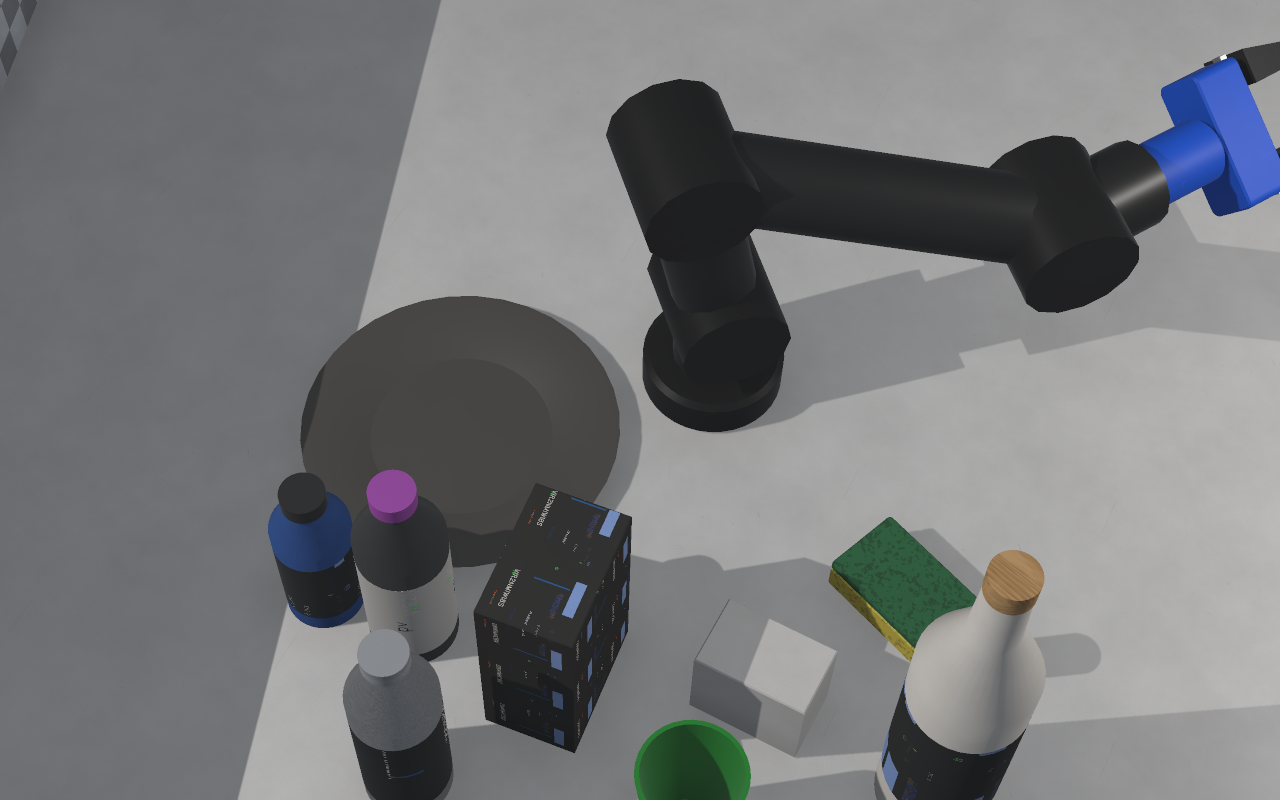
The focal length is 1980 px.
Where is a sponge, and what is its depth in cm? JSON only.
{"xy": [897, 584], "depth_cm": 133.7}
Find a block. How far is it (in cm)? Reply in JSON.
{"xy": [761, 677], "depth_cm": 125.2}
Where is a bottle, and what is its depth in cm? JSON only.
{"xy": [315, 552], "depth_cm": 125.9}
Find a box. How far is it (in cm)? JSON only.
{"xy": [554, 616], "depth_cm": 117.2}
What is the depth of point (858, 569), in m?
1.343
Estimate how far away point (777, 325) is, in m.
1.346
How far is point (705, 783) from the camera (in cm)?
125.5
